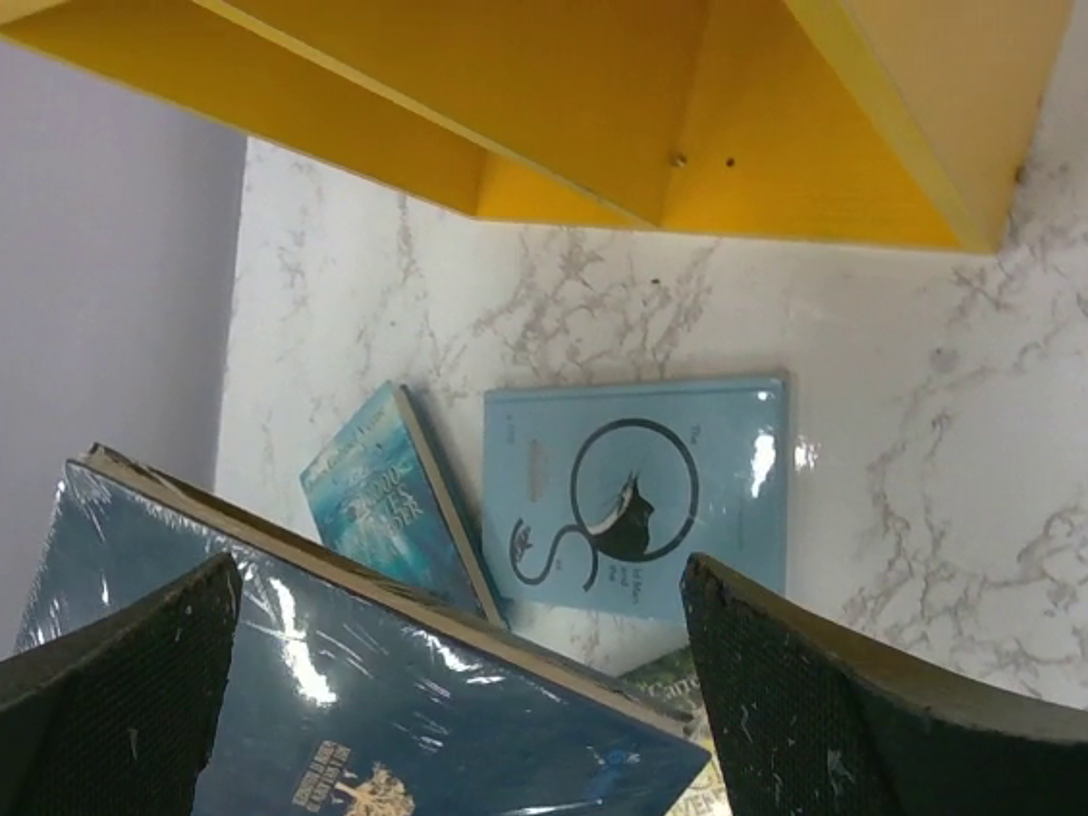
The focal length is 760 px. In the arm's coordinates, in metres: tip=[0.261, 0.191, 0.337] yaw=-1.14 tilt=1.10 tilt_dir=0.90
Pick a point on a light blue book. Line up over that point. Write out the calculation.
Light blue book: at (610, 481)
Where the gripper would land: (881, 526)
Gap right in the image ≈ -0.153 m
Gap up in the image ≈ 0.028 m
Image right, in the arm's axes = (cos(yaw), sin(yaw)) = (cos(-1.14), sin(-1.14)) = (0.418, -0.909)
Image up, in the arm's axes = (-sin(yaw), cos(yaw)) = (0.909, 0.418)
Move = gap right × image right + gap up × image up = -0.153 × (0.418, -0.909) + 0.028 × (0.909, 0.418) = (-0.039, 0.151) m
New position = tip + move = (0.261, 0.191) + (-0.039, 0.151) = (0.222, 0.342) m
Distance to move = √((-0.039)² + 0.151²) = 0.156 m
Lined up before moving (within 0.02 m)? 0.156 ≥ 0.02, so no
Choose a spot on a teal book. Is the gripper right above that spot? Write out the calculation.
Teal book: at (386, 506)
Where the gripper would land: (881, 526)
Gap right in the image ≈ -0.343 m
Gap up in the image ≈ 0.013 m
Image right, in the arm's axes = (cos(yaw), sin(yaw)) = (cos(-1.14), sin(-1.14)) = (0.418, -0.909)
Image up, in the arm's axes = (-sin(yaw), cos(yaw)) = (0.909, 0.418)
Move = gap right × image right + gap up × image up = -0.343 × (0.418, -0.909) + 0.013 × (0.909, 0.418) = (-0.132, 0.317) m
New position = tip + move = (0.261, 0.191) + (-0.132, 0.317) = (0.129, 0.508) m
Distance to move = √((-0.132)² + 0.317²) = 0.343 m
Lined up (within 0.02 m)? 0.343 ≥ 0.02, so no
